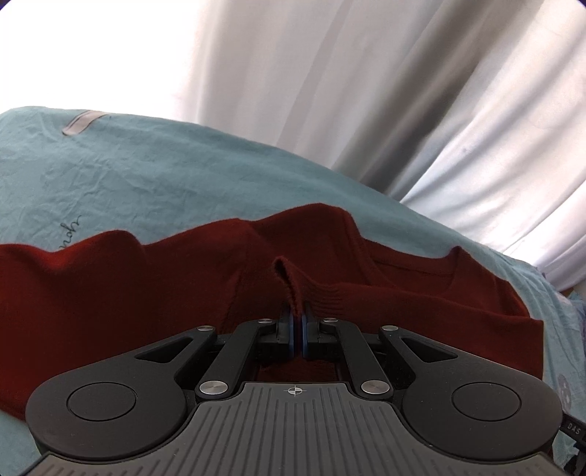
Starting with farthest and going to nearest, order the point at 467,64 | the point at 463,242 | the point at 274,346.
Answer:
1. the point at 463,242
2. the point at 467,64
3. the point at 274,346

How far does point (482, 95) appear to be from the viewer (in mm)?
266

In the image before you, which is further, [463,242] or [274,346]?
[463,242]

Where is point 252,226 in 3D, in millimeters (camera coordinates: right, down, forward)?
(-36, -15, 225)

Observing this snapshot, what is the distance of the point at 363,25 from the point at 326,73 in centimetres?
7.7

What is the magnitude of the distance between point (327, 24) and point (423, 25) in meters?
0.10

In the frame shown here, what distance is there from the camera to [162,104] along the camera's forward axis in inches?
12.31

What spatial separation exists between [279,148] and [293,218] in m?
0.17

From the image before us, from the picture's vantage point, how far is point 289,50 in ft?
0.84

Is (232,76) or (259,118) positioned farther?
(259,118)

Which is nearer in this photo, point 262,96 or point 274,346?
point 274,346

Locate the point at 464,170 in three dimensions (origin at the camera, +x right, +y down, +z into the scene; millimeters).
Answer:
(272, -121, 372)

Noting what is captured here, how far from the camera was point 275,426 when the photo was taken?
4.8 centimetres

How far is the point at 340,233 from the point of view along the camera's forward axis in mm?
244

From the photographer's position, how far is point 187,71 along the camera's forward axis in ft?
0.90

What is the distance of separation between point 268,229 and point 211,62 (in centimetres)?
22.6

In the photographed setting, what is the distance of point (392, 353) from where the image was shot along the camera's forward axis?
81 mm

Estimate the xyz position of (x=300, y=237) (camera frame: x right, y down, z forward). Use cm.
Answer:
(0.4, -0.6, 23.4)

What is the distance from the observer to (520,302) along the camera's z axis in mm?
285

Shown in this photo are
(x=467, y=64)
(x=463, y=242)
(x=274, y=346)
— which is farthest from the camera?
(x=463, y=242)

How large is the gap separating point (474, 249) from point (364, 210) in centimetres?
19.2

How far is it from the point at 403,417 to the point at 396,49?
0.31 metres

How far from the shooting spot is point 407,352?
76 millimetres
